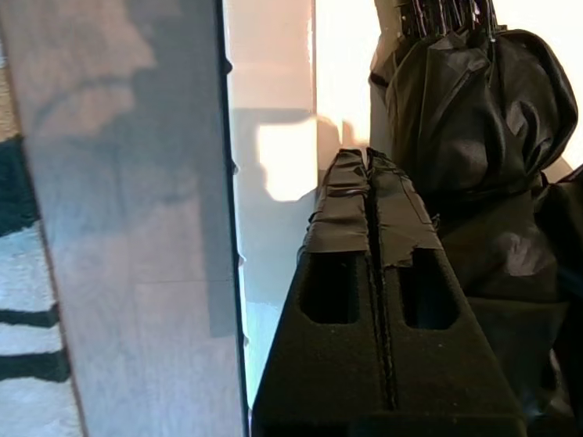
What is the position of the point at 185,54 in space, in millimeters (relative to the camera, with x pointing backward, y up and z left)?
(-482, 159, 102)

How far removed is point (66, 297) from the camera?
56.1cm

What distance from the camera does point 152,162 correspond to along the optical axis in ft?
1.69

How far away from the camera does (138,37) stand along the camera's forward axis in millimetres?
473

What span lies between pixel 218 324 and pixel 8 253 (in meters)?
0.23

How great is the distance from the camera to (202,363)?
1.989 ft

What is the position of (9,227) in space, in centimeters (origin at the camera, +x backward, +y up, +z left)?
(-52.2, -0.8, 28.7)

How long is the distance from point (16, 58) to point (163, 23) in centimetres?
14.2

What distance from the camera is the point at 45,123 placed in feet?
1.62

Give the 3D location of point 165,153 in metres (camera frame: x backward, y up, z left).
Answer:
(-0.513, 0.067, 0.128)

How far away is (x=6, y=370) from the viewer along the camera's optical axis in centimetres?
58.1

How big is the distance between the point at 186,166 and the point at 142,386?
277 millimetres

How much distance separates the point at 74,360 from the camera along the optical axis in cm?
59.0

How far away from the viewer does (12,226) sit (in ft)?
1.71

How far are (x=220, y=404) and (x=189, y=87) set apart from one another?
38.3 centimetres

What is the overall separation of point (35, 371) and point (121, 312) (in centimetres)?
12.2

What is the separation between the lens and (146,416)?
62.7 centimetres

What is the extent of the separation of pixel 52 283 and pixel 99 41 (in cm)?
26.0
